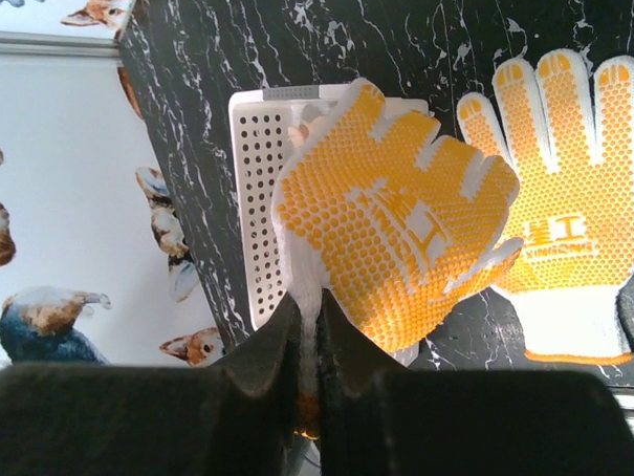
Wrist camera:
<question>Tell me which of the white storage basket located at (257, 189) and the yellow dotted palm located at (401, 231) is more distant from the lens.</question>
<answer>white storage basket</answer>
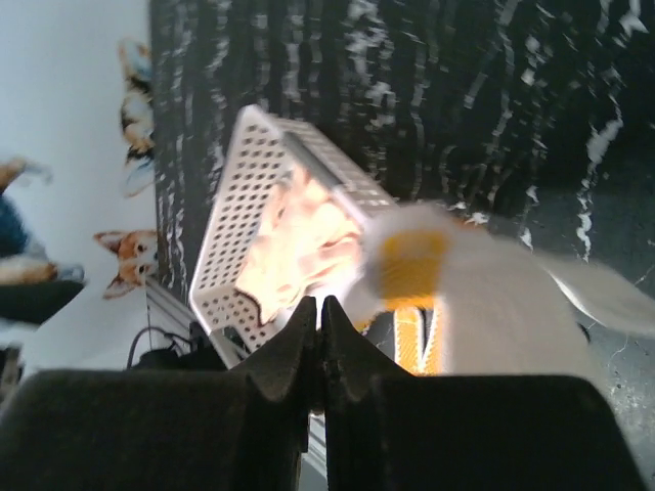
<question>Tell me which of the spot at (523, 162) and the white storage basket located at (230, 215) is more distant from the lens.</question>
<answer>white storage basket located at (230, 215)</answer>
